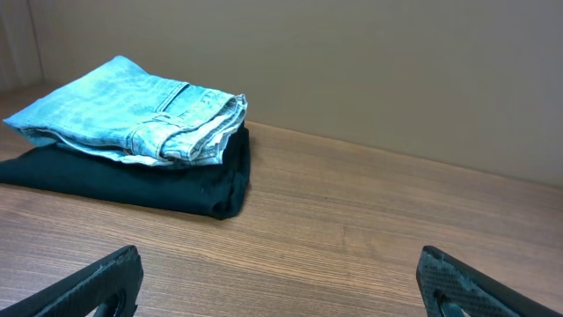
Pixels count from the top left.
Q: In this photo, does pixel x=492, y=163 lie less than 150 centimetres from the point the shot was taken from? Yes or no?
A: Yes.
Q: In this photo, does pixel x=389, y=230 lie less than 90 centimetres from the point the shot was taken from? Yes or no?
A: Yes.
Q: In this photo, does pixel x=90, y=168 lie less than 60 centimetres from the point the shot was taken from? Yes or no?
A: Yes.
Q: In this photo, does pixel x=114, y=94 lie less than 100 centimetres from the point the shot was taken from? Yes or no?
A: Yes.
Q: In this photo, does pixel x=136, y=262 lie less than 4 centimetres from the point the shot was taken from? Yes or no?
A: No.
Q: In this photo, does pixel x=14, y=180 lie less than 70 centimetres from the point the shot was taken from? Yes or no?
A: Yes.
